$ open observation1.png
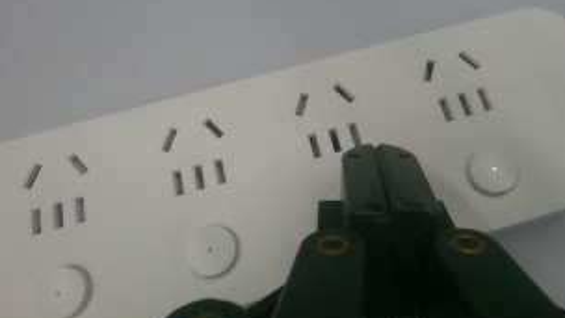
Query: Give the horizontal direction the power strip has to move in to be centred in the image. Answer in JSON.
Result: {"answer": "right"}
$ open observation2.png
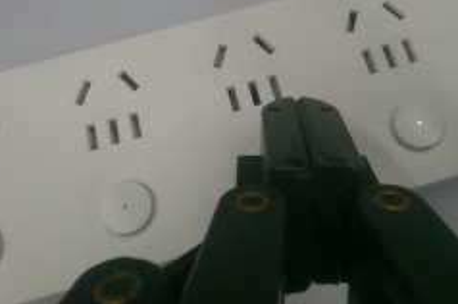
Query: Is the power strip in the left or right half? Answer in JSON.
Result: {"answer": "left"}
